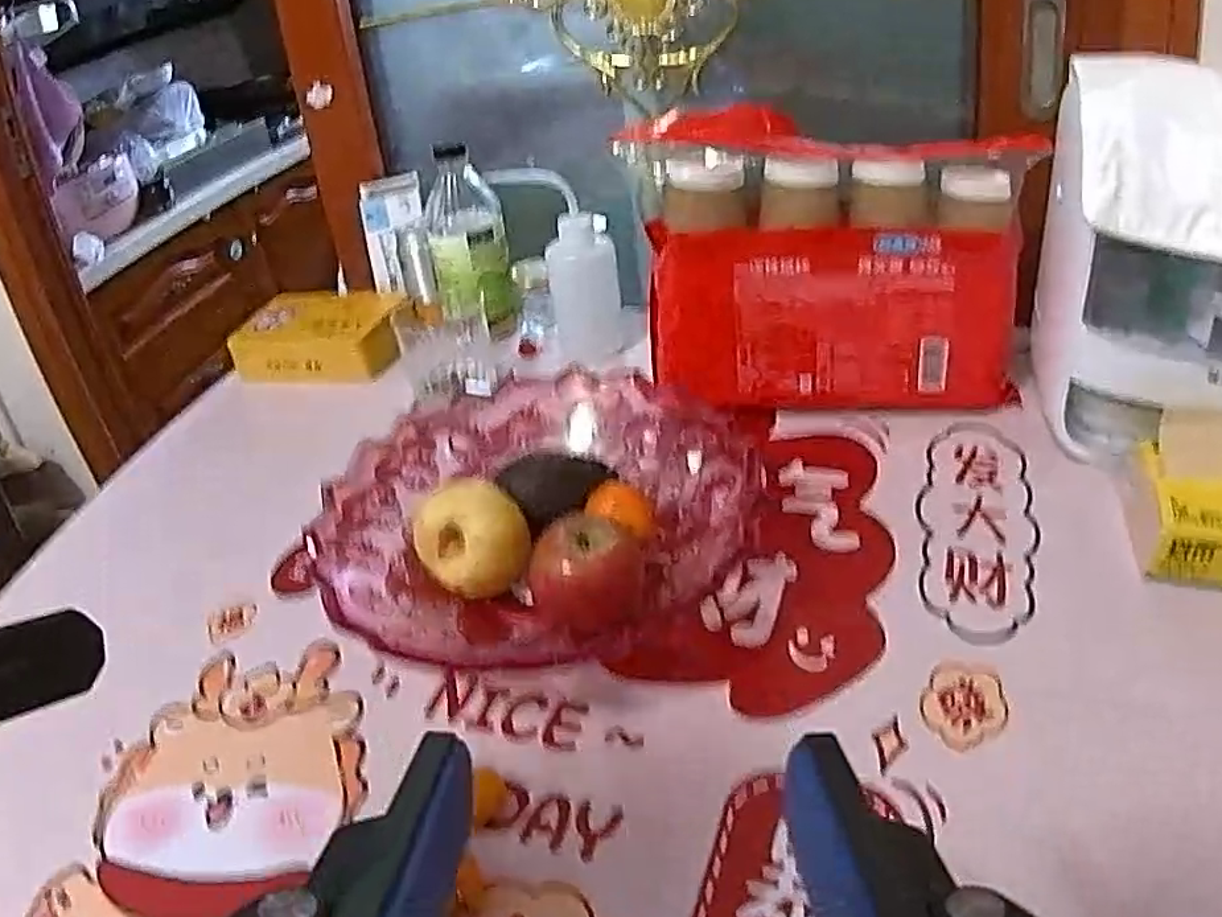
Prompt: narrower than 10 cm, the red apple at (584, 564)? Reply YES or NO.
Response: YES

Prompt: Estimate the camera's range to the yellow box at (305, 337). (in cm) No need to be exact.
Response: approx. 72 cm

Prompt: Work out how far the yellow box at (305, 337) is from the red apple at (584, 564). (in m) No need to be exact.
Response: approx. 0.47 m

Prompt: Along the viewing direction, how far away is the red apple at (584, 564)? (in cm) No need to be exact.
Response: approx. 43 cm

